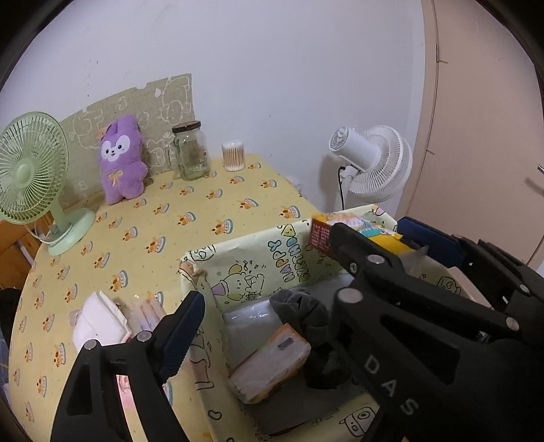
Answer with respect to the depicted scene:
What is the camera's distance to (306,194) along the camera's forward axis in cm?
83.3

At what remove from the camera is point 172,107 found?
44.1cm

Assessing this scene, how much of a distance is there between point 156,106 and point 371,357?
0.638 meters

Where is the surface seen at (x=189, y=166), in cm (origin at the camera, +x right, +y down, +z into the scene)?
(-20.7, -17.5, 46.0)

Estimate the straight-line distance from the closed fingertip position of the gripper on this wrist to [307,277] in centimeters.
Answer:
9.0

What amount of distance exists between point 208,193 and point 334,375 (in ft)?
1.306

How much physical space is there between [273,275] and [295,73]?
0.639 metres

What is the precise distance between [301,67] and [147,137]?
51.4 cm

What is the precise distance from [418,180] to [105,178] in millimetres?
1335

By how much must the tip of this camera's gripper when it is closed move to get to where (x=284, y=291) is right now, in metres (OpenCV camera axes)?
(0.009, 0.011, 0.044)

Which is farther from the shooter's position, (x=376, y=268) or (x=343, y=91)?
(x=343, y=91)

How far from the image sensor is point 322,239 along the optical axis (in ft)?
0.453

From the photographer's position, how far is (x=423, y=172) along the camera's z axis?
2.853 ft

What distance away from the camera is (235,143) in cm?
47.7

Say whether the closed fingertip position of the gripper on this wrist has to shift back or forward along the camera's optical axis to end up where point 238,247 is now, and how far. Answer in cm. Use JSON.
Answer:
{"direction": "forward", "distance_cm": 3.0}

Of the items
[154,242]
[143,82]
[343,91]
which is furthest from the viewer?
[343,91]

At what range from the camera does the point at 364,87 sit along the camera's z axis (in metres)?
0.607

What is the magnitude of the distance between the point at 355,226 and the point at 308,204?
0.272m

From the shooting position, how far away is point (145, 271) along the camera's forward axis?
0.263 m

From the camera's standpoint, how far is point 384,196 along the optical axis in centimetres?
59.6

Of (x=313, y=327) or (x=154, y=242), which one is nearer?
(x=313, y=327)

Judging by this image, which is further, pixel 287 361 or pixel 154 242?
pixel 154 242

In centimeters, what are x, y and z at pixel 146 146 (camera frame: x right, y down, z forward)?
(-36.3, -26.1, 47.2)

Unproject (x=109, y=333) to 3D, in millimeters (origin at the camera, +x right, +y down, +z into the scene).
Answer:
(-170, 99, 149)

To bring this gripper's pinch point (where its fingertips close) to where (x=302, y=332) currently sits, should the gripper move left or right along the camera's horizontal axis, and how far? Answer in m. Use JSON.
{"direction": "right", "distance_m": 0.023}

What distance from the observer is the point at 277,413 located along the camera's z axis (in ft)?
0.431

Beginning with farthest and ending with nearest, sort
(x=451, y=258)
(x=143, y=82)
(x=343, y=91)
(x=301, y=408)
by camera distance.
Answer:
(x=343, y=91)
(x=143, y=82)
(x=301, y=408)
(x=451, y=258)
